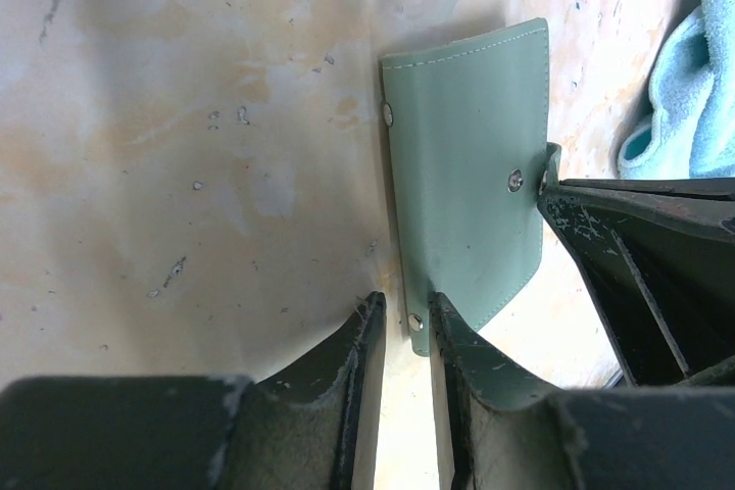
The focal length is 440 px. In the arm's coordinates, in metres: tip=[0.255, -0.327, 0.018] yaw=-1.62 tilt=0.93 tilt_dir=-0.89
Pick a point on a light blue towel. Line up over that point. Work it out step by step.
Light blue towel: pixel (701, 65)
Where the gripper would land: (385, 294)
Error right in the image: about 0.286 m
Error up in the image: about 0.092 m
Image right, in the arm's axes = (cos(yaw), sin(yaw)) = (cos(-1.62), sin(-1.62)) = (-0.049, -0.999)
Image up, in the arm's axes = (-sin(yaw), cos(yaw)) = (0.999, -0.049)
Move = error right * image right + error up * image up = 0.286 * (-0.049, -0.999) + 0.092 * (0.999, -0.049) = (0.078, -0.290) m
Target = tip + move = (0.255, -0.327) + (0.078, -0.290) = (0.333, -0.617) m
Length of the move = sqrt(0.078^2 + (-0.290)^2) = 0.300 m
Already lined up (within 0.02 m)? 0.300 >= 0.02, so no
